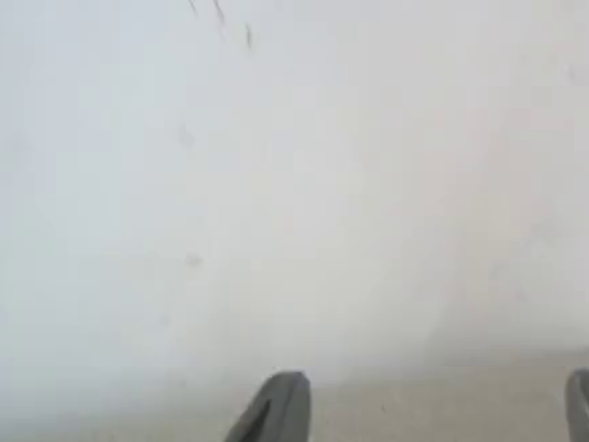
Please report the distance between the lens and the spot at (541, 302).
22.5 inches

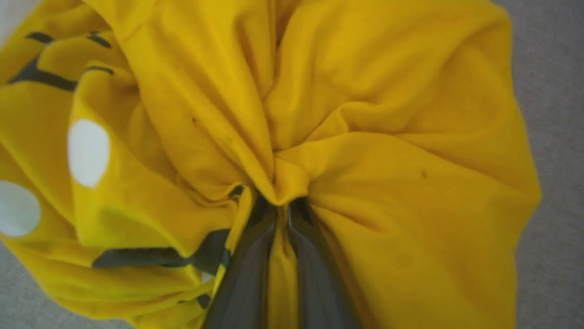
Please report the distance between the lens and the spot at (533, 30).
5.3 inches

